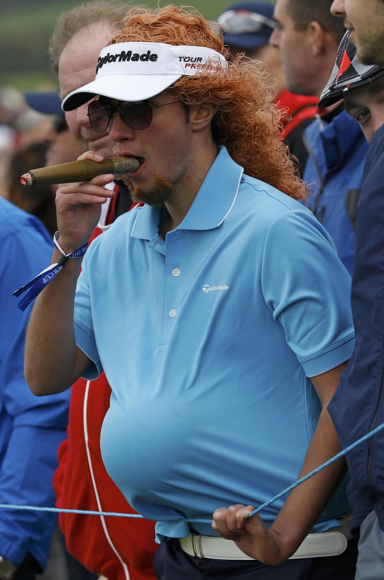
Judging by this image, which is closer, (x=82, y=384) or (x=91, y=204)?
(x=91, y=204)

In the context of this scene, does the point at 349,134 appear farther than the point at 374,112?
Yes

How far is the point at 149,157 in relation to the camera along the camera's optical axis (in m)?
4.48

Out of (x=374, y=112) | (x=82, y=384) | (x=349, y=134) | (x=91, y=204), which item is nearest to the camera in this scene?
(x=374, y=112)

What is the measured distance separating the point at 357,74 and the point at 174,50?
0.80 m

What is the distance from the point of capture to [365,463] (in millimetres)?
3201

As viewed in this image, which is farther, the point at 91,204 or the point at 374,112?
the point at 91,204

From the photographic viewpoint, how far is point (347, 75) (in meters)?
3.88

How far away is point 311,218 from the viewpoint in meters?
4.15

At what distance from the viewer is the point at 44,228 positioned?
23.5 feet

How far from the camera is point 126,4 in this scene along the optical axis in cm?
702

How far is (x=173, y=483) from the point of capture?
400cm

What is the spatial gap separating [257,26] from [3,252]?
4.35m

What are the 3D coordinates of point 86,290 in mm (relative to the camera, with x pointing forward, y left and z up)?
(5008, 325, -1)

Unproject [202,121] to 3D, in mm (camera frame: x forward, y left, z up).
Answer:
(4648, -30, 482)

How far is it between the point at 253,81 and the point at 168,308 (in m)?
1.04

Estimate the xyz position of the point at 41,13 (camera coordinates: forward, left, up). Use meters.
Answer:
(53.97, 4.97, 9.17)

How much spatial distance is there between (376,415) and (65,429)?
11.4 ft

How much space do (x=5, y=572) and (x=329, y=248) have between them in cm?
239

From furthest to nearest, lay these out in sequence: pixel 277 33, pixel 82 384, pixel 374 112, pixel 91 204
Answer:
pixel 277 33 > pixel 82 384 > pixel 91 204 > pixel 374 112

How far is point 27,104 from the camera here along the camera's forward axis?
899cm

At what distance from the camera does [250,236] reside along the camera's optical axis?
4059 mm

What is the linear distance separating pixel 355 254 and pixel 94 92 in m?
1.26
